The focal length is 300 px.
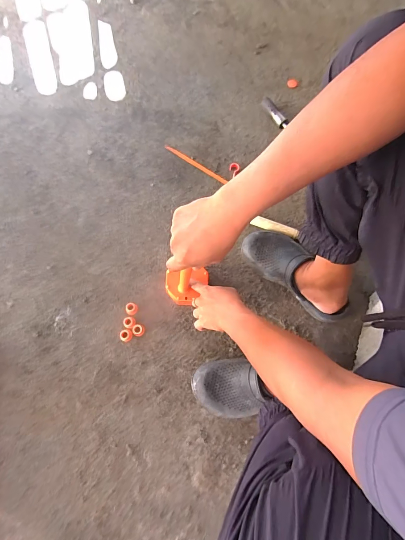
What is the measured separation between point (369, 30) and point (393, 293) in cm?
32.8

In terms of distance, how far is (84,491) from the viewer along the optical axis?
606 millimetres

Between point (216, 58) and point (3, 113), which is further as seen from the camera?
point (216, 58)

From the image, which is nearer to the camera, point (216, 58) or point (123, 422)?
point (123, 422)

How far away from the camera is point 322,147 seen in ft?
0.97

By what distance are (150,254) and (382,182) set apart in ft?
1.71

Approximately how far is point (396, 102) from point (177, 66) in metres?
0.83

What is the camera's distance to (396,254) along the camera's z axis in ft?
1.33

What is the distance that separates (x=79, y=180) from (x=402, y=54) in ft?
2.40

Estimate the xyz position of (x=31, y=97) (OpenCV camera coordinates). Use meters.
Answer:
(-0.490, -0.496, 0.847)

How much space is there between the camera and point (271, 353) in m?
0.36

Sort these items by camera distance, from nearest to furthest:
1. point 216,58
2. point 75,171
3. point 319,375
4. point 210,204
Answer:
point 319,375 < point 210,204 < point 75,171 < point 216,58

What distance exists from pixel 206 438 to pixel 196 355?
175 millimetres

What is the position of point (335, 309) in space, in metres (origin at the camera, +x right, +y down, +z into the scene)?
(0.298, 0.089, 0.662)

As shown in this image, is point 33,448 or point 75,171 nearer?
point 33,448

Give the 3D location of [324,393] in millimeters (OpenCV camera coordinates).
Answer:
(115, 116, 278)

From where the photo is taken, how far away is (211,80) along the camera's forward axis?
0.89 m

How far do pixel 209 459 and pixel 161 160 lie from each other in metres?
0.73

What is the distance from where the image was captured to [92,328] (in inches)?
27.04

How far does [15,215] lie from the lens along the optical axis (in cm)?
74.4

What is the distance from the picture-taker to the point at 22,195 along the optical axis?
76.5 centimetres

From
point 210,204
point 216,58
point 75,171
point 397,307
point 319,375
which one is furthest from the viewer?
point 216,58

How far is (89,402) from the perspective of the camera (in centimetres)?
64.5
